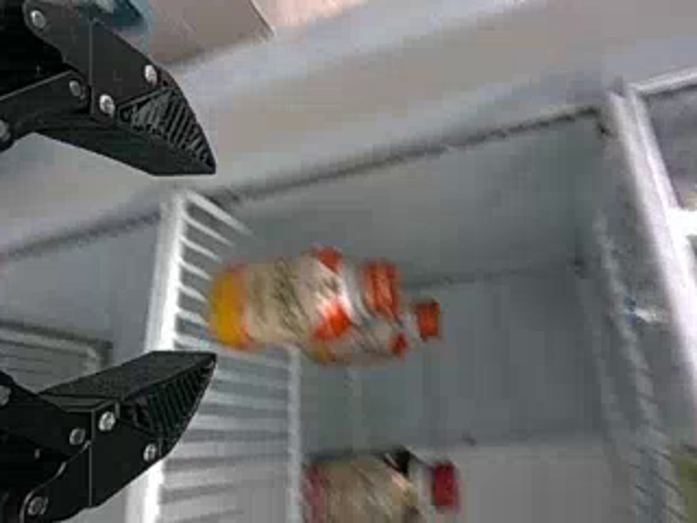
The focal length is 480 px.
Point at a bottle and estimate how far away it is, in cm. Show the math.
Location: (290, 299)
Endpoints: (209, 313), (398, 282)
Span in pixels = √((398 - 209)² + (313 - 282)²) = 192 px
True span ≈ 13.3 cm
Distance = focal length × true span / span in pixels = 480 × 13.3 / 192 = 33.2 cm
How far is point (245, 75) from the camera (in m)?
0.27
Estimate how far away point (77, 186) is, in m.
0.34
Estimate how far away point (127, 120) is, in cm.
13.1
